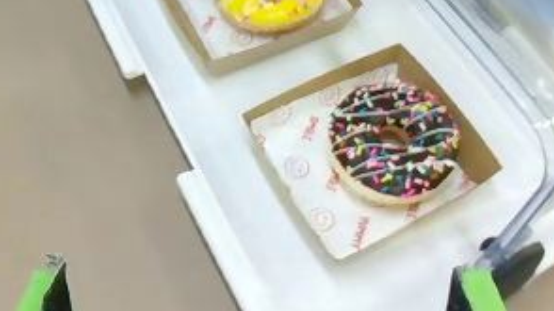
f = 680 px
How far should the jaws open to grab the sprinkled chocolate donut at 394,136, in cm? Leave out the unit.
9.1

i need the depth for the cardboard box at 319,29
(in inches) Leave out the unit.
21.4

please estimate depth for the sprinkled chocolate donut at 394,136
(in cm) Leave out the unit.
45.8

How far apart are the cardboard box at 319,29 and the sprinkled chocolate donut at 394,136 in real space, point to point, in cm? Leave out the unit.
12.4

